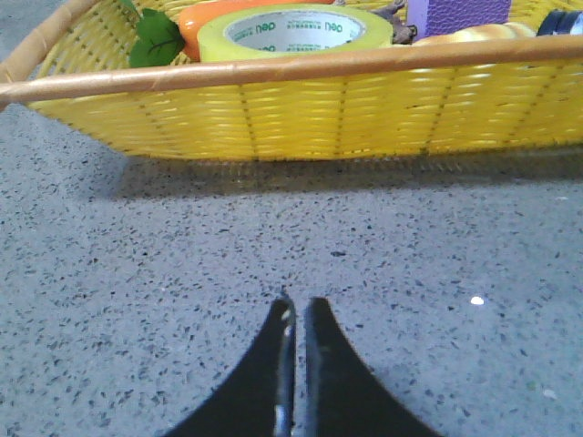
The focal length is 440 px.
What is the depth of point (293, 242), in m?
0.203
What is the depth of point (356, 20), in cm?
27.2
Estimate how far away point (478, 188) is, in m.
0.228
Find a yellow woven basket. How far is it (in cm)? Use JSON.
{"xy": [301, 113], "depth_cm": 20.8}
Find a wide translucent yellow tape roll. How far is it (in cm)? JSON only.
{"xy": [296, 31], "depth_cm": 30.0}
